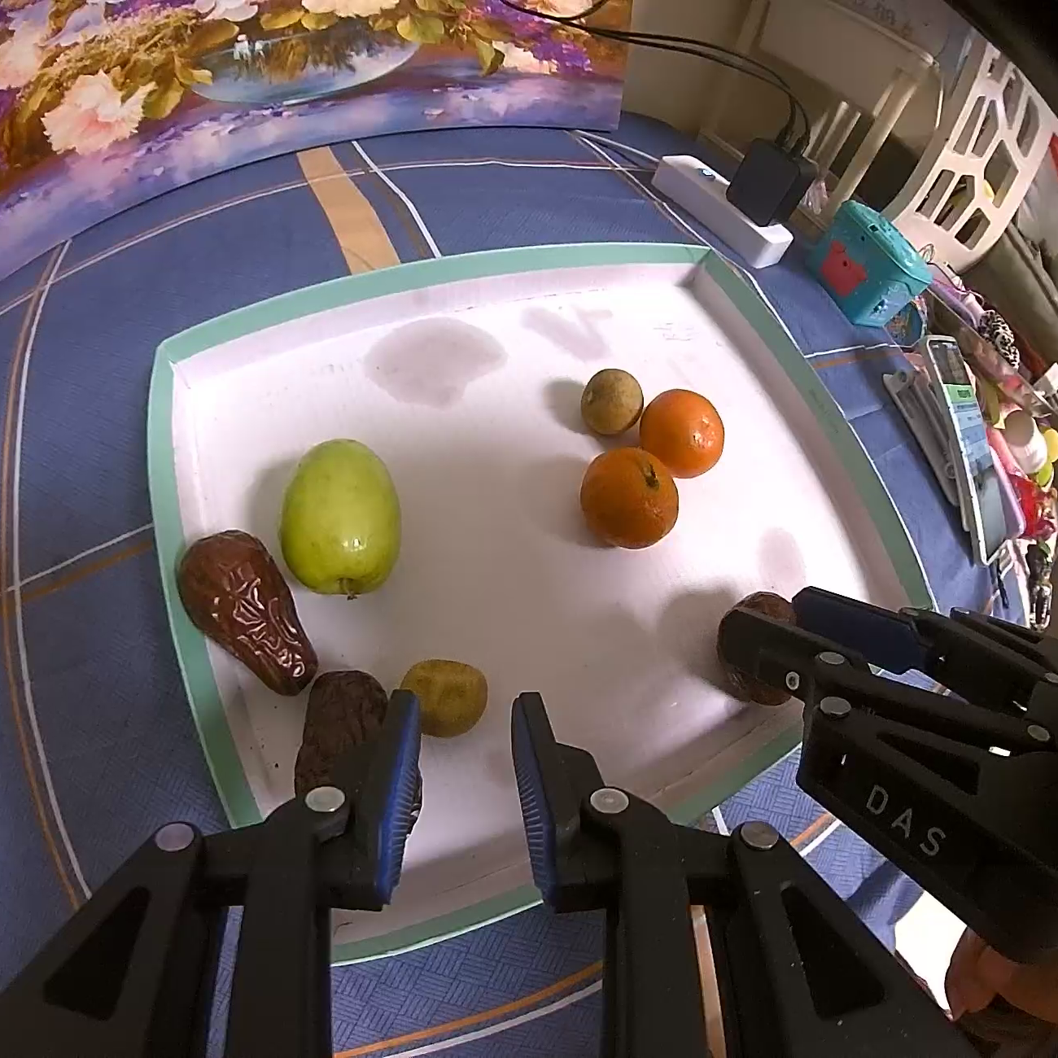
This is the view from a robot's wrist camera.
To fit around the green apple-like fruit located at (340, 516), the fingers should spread 1.4 in.
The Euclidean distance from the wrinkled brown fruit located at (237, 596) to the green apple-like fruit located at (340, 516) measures 1.5 in.
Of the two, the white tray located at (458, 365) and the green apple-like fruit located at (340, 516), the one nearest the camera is the green apple-like fruit.
